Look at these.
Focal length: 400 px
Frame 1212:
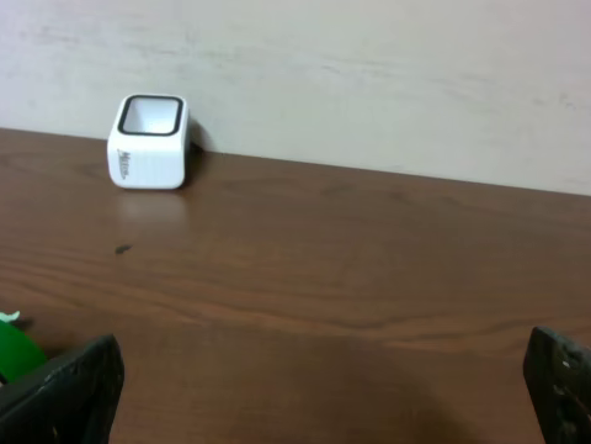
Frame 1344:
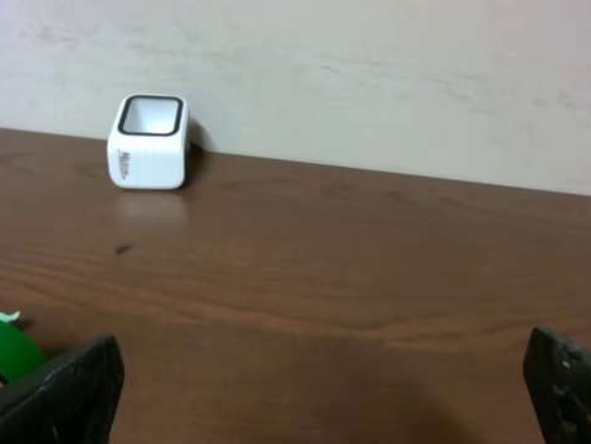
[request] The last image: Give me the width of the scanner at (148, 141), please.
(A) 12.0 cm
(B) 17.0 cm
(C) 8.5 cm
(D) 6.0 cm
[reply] (C) 8.5 cm
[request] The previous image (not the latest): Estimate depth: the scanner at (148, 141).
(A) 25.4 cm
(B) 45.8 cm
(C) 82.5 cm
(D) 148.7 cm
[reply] (B) 45.8 cm
